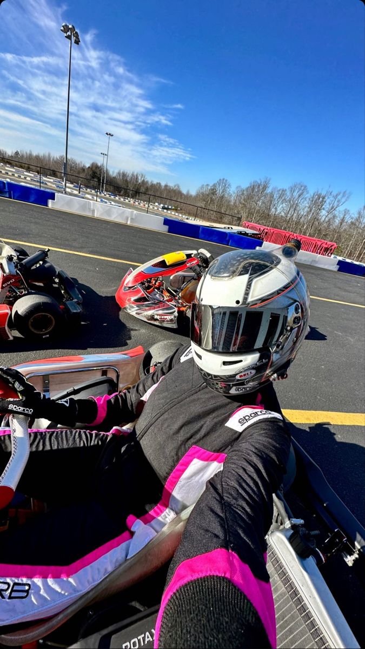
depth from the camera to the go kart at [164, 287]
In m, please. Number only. 5.02
